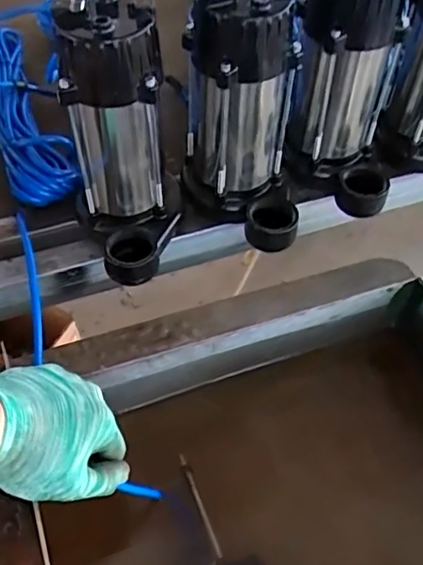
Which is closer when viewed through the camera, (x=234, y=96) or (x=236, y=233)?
(x=234, y=96)

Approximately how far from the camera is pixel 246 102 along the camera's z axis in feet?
1.836

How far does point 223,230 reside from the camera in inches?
26.43

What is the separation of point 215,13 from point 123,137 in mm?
137

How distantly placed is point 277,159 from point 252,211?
66 millimetres

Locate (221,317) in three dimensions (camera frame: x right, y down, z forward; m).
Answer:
(0.010, 0.037, 0.597)

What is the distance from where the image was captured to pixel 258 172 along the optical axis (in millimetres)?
648

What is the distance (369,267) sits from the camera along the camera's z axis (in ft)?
2.105

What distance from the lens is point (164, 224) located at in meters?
0.631

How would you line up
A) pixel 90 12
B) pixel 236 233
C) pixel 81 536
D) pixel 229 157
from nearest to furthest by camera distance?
1. pixel 90 12
2. pixel 81 536
3. pixel 229 157
4. pixel 236 233

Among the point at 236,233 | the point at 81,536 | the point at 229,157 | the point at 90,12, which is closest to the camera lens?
the point at 90,12

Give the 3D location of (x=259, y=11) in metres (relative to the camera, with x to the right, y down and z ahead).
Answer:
(0.042, -0.235, 0.505)

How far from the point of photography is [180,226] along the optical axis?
0.643 meters

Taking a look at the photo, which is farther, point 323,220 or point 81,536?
point 323,220

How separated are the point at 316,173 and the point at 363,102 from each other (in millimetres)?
92

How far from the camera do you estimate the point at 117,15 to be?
528mm

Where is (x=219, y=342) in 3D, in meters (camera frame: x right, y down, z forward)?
(0.008, 0.062, 0.592)

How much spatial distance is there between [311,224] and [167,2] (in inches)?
21.32

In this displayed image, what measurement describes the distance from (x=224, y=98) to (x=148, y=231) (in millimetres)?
161

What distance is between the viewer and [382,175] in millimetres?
664

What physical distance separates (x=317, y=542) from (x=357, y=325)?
0.239m

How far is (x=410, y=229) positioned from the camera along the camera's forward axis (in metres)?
1.745

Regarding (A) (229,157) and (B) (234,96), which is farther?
(A) (229,157)
